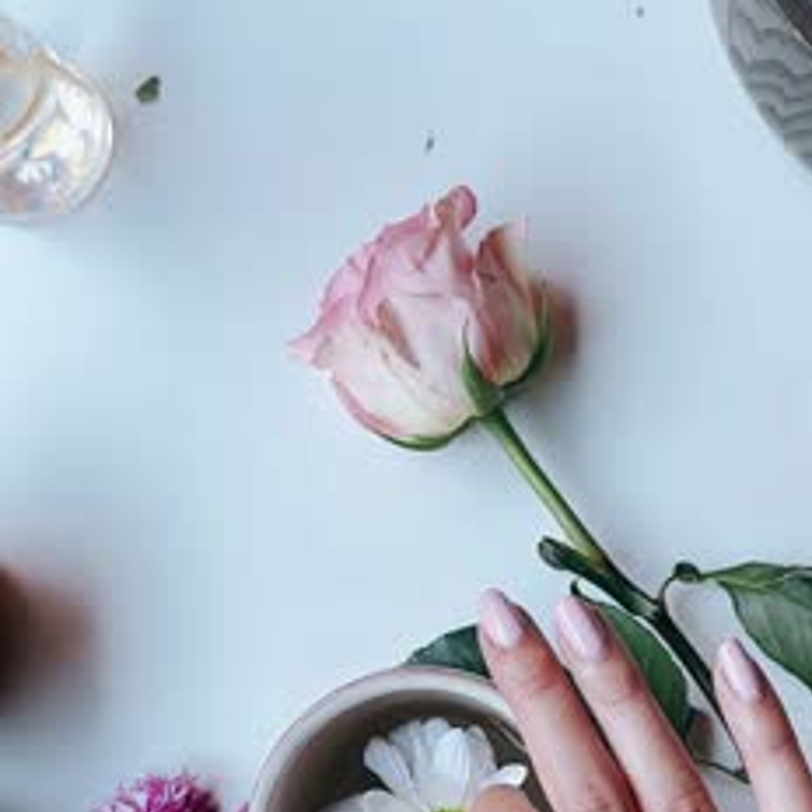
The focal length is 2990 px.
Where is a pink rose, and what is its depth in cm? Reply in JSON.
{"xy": [428, 323], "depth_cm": 67.7}
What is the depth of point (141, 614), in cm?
72.9
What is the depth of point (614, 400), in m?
0.715
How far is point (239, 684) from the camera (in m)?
0.723
